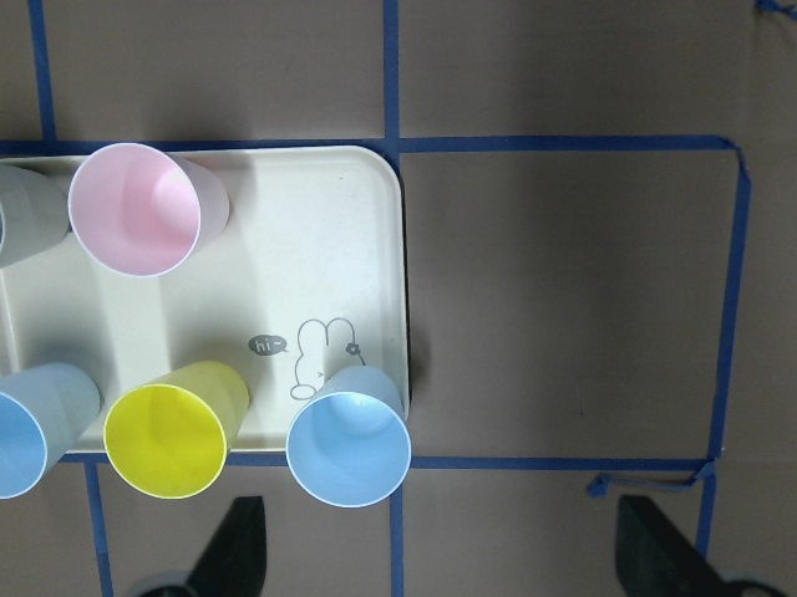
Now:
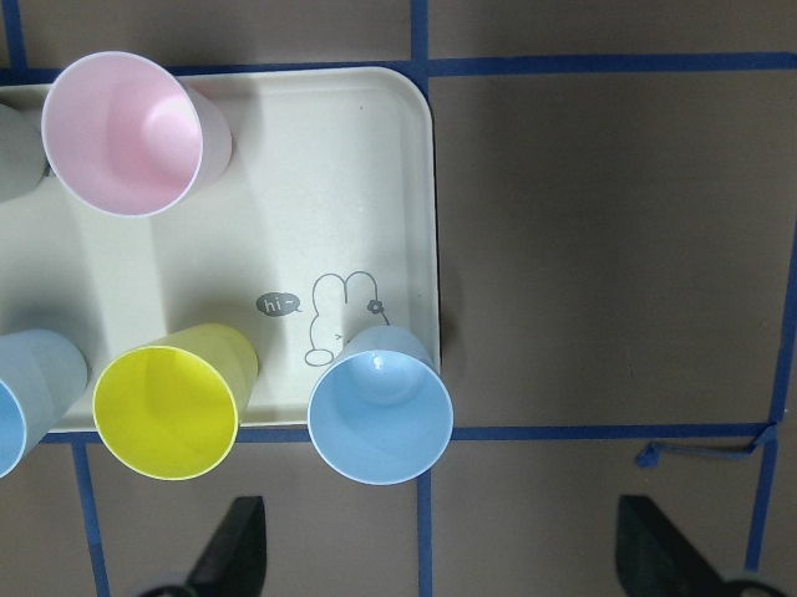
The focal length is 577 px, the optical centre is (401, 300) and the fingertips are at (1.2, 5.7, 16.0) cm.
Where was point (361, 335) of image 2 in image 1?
[340, 373]
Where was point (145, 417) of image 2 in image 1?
[148, 443]
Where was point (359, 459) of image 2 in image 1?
[330, 484]
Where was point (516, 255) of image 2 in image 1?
[477, 306]
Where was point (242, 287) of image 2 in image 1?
[236, 330]
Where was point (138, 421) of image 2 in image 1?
[142, 446]
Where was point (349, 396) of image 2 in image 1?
[326, 427]
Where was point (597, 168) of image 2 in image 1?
[547, 233]
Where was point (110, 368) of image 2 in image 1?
[120, 401]
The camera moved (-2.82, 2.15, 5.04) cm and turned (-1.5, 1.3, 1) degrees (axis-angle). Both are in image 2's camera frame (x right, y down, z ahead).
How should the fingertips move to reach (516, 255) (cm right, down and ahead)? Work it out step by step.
In image 1: (477, 306)
Lens distortion: small
With the camera's turn undone = (477, 306) rotated by (1.5, -1.3, -1) degrees = (464, 290)
Shift in x = 464 - 516 = -52 px
Pixels from centre = 464 - 401 = 63 px
Depth = (focal length * move right - pixels from centre * move ahead) / shift = (577 * (-2.82) - 63 * 5.04) / (-52) = (-1627.14 - 317.52) / (-52) = -1944.66 / (-52) = 37.4 cm
Right of the camera = (x - centre x) * depth / focal length = (516 - 401) * 37.4 / 577 = 7.5 cm
Down from the camera = (y - centre y) * depth / focal length = (255 - 300) * 37.4 / 577 = -2.9 cm
From the fingertips = (right, down, depth) - fingertips = (7.5, -2.9, 37.4) - (1.2, 5.7, 16.0) = (6.3, -8.6, 21.4) cm
If I closed now, would that point be between the fingertips? no
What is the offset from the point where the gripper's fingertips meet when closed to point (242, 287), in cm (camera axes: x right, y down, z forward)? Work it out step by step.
In image 1: (236, 330)
Lens distortion: small
With the camera's turn undone = (236, 330) rotated by (1.5, -1.3, -1) degrees = (222, 318)
Shift in y = 318 - 287 = 31 px
Pixels from centre = 318 - 300 = 18 px
Depth = (focal length * move down - pixels from centre * move ahead) / shift = (577 * 2.15 - 18 * 5.04) / 31 = (1240.55 - 90.72) / 31 = 1149.83 / 31 = 37.1 cm
Right of the camera = (x - centre x) * depth / focal length = (242 - 401) * 37.1 / 577 = -10.2 cm
Down from the camera = (y - centre y) * depth / focal length = (287 - 300) * 37.1 / 577 = -0.8 cm
From the fingertips = (right, down, depth) - fingertips = (-10.2, -0.8, 37.1) - (1.2, 5.7, 16.0) = (-11.4, -6.5, 21.1) cm
If I closed now, would that point be between the fingertips? no
